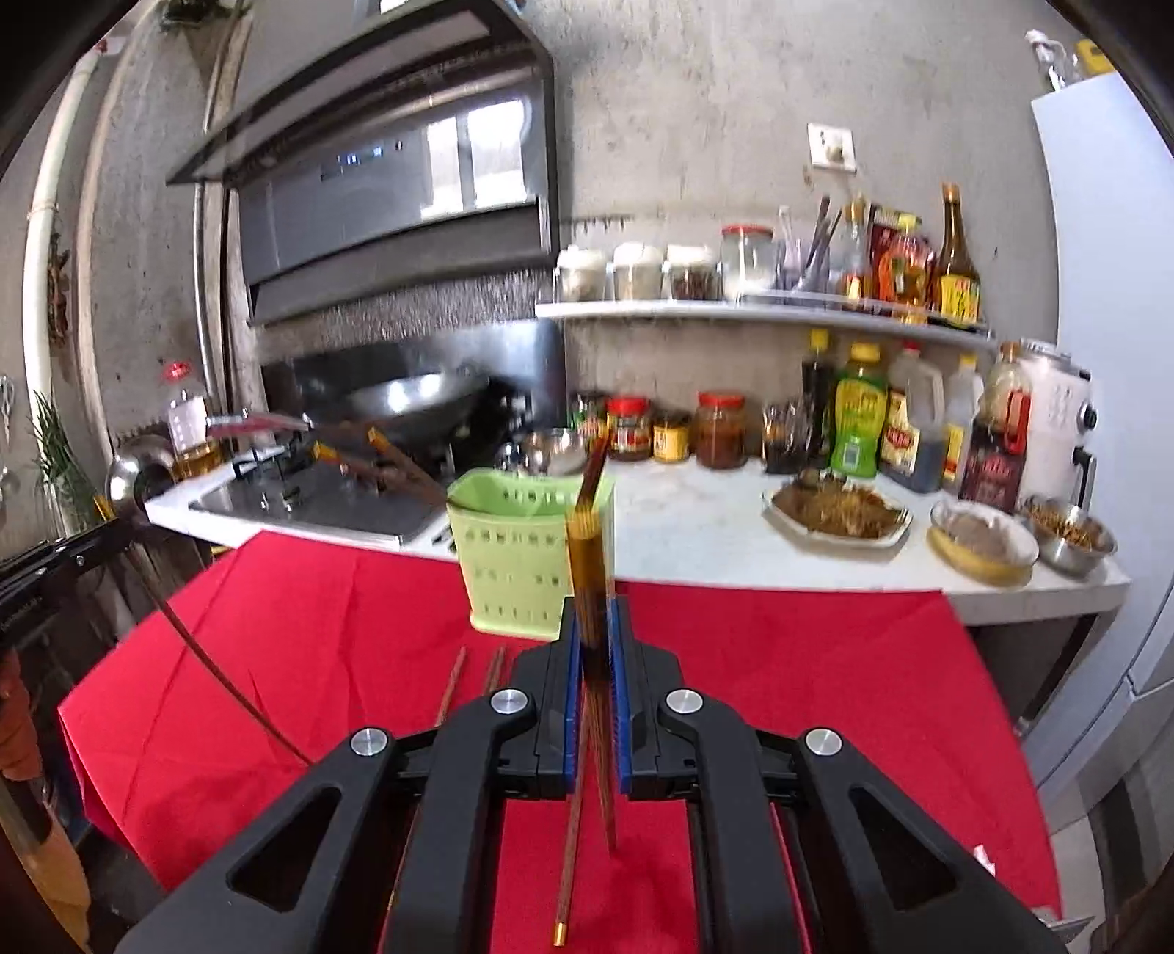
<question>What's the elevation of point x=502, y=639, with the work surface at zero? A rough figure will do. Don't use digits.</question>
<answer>zero millimetres</answer>
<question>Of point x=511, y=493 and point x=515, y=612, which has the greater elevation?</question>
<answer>point x=511, y=493</answer>
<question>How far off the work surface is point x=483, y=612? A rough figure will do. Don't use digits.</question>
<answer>twenty millimetres</answer>
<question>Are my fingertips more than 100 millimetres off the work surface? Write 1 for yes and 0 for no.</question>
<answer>1</answer>
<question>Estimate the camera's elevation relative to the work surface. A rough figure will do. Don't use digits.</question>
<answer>two hundred eighty-nine millimetres</answer>
